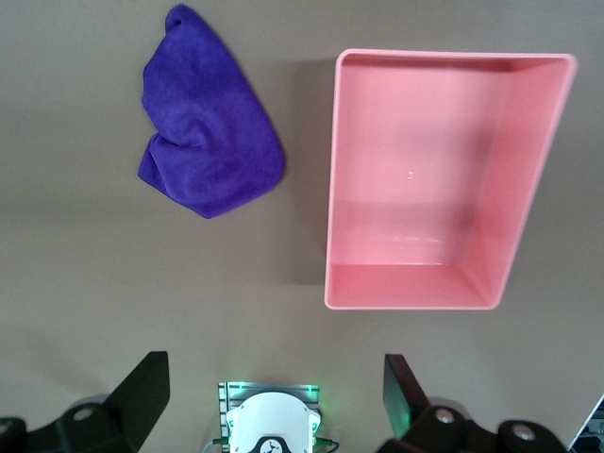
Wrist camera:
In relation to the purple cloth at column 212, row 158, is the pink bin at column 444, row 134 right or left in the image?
right
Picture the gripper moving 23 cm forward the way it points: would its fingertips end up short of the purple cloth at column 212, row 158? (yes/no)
yes
